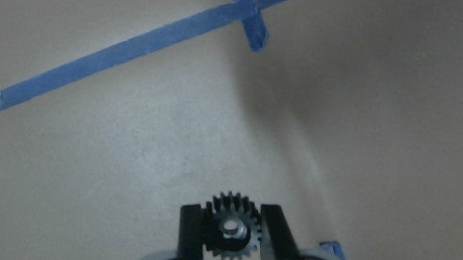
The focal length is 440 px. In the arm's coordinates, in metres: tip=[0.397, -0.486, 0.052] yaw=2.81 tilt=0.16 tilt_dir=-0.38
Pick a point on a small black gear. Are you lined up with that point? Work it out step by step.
Small black gear: pixel (232, 218)
Where the gripper would land: (230, 232)
Gap right in the image ≈ 0.002 m
Gap up in the image ≈ 0.009 m
Image right, in the arm's axes = (cos(yaw), sin(yaw)) = (cos(2.81), sin(2.81)) = (-0.946, 0.326)
Image up, in the arm's axes = (-sin(yaw), cos(yaw)) = (-0.326, -0.946)
Move = gap right * image right + gap up * image up = 0.002 * (-0.946, 0.326) + 0.009 * (-0.326, -0.946) = (-0.005, -0.008) m
Goal = tip + move = (0.397, -0.486) + (-0.005, -0.008) = (0.392, -0.494) m
Distance to move = sqrt((-0.005)^2 + (-0.008)^2) = 0.009 m
Lined up (within 0.02 m)? 0.009 < 0.02, so yes
